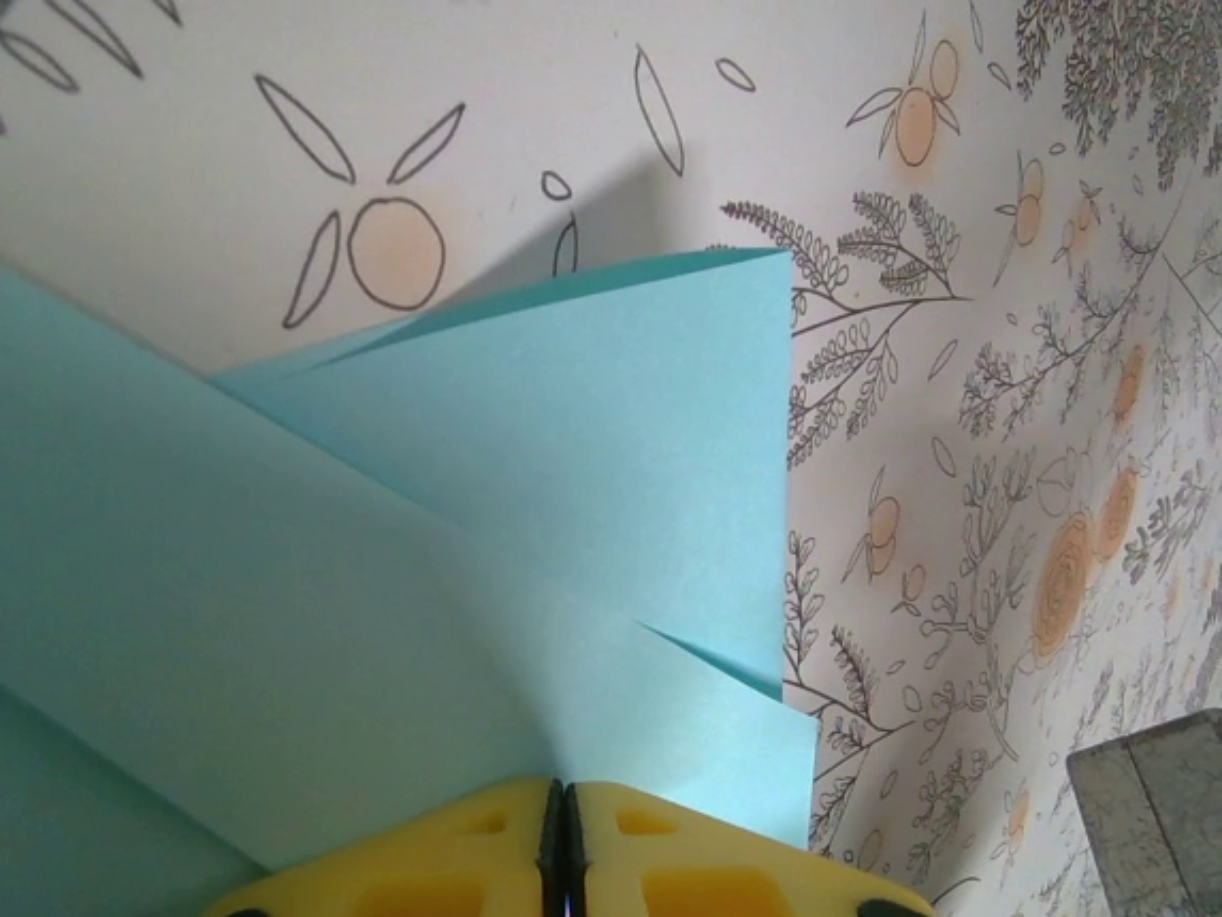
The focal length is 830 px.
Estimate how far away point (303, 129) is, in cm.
6.2
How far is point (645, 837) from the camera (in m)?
0.074
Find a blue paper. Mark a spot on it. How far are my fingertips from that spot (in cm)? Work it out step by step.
Where the fingertips would meet: at (562, 817), depth ~ 9.4 cm
Blue paper: at (271, 638), depth ~ 6.7 cm
Ahead = object depth - fingertip depth = 6.7 - 9.4 = -2.7 cm
Right of the fingertips ~ -2.4 cm
Down from the fingertips ~ -2.4 cm
Distance = sqrt(ahead**2 + right**2 + down**2) = sqrt((-2.7)**2 + (-2.4)**2 + (-2.4)**2) = 4.3 cm
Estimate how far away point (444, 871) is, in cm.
6.9
